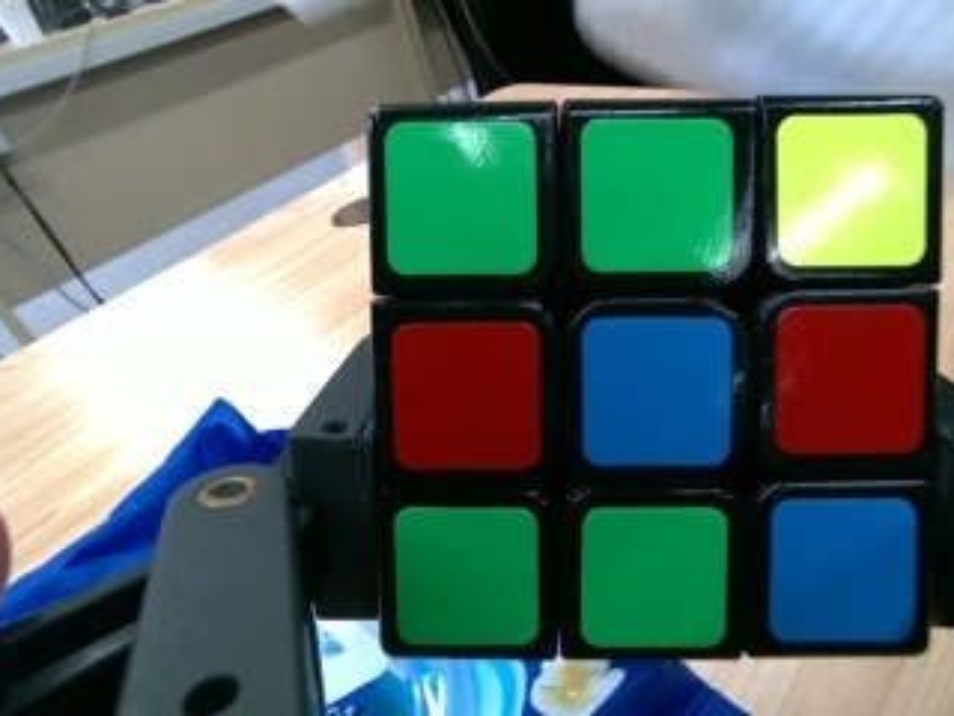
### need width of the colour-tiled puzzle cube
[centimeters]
about 5.8 cm

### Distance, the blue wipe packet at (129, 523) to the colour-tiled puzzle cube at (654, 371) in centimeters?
about 21.5 cm

